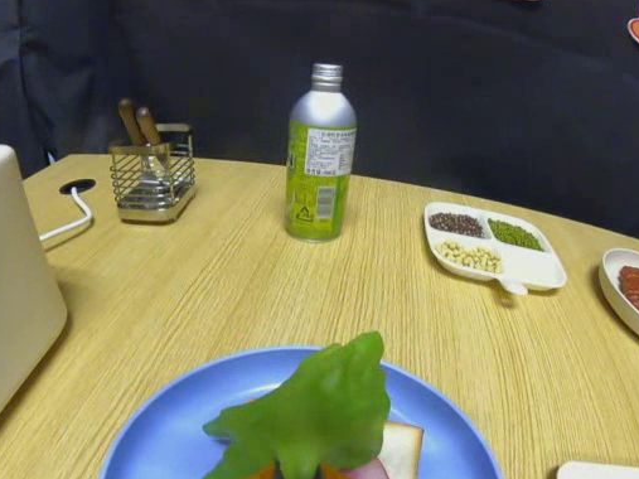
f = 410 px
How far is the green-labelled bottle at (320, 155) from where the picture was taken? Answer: 378 mm
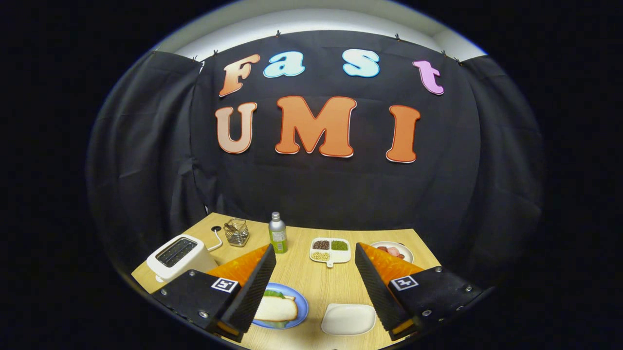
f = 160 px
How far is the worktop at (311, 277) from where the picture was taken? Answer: 437 mm
